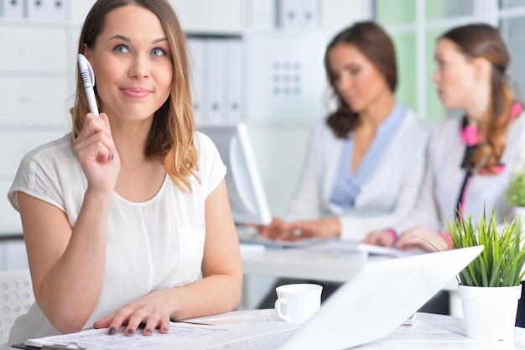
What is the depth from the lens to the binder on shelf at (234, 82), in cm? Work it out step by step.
Opposite edges: (236, 40), (234, 123)
Real span across the line of sight ≈ 38.1 cm
Span in pixels = √((236 - 234)² + (123 - 40)²) = 83 px
Focal length ≈ 820 px
Depth = focal length × real span / span in pixels = 820 × 38.1 / 83 = 376.4 cm
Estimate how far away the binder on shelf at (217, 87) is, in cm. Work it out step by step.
Opposite edges: (217, 40), (215, 124)
Real span across the line of sight ≈ 37.7 cm
Span in pixels = √((217 - 215)² + (124 - 40)²) = 84 px
Depth = focal length × real span / span in pixels = 820 × 37.7 / 84 = 368.0 cm
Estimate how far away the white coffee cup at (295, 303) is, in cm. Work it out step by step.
Opposite edges: (274, 303), (321, 303)
Real span across the line of sight ≈ 7.9 cm
Span in pixels = 321 - 274 = 47 px
Depth = focal length × real span / span in pixels = 820 × 7.9 / 47 = 137.8 cm
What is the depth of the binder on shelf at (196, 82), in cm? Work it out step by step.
Opposite edges: (196, 38), (202, 124)
Real span across the line of sight ≈ 38.2 cm
Span in pixels = √((202 - 196)² + (124 - 38)²) = 86 px
Depth = focal length × real span / span in pixels = 820 × 38.2 / 86 = 364.2 cm
